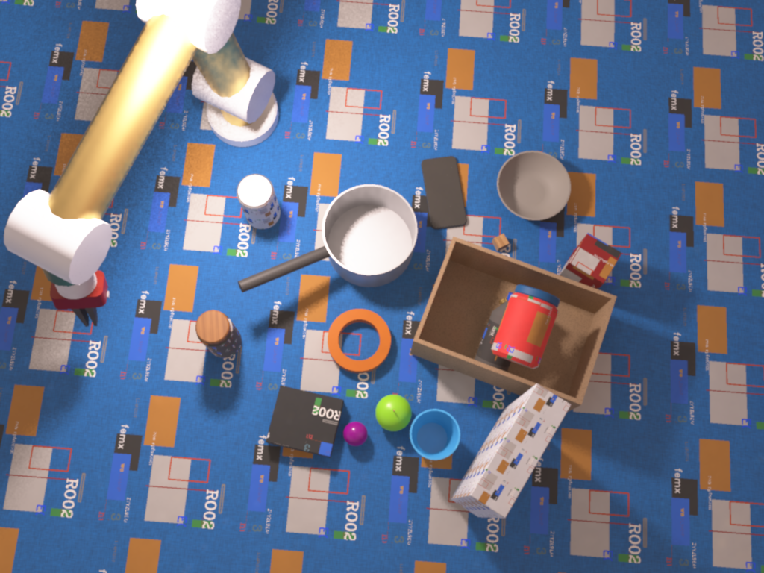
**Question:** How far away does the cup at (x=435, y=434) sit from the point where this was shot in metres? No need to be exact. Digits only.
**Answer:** 1.5

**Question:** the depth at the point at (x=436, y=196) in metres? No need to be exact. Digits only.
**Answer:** 1.6

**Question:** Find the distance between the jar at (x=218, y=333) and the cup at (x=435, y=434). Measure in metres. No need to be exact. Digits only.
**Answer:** 0.4

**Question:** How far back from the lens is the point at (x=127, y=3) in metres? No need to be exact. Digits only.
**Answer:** 1.8

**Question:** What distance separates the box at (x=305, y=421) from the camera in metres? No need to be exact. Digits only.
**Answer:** 1.5

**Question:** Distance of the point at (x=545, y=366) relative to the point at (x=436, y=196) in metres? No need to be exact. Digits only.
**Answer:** 0.4

